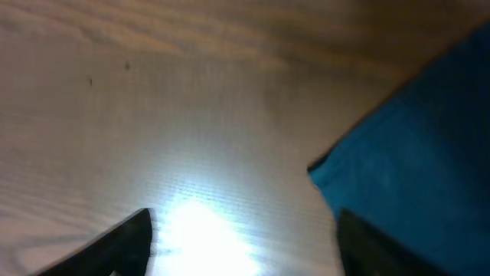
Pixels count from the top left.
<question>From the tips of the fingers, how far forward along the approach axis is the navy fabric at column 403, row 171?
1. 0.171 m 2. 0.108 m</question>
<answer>2</answer>
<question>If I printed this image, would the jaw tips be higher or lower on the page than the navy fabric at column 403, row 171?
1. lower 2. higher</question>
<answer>1</answer>
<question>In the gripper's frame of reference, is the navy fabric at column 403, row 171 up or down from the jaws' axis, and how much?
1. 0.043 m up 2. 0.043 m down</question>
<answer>2</answer>
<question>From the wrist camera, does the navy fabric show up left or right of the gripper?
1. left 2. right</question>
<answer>2</answer>
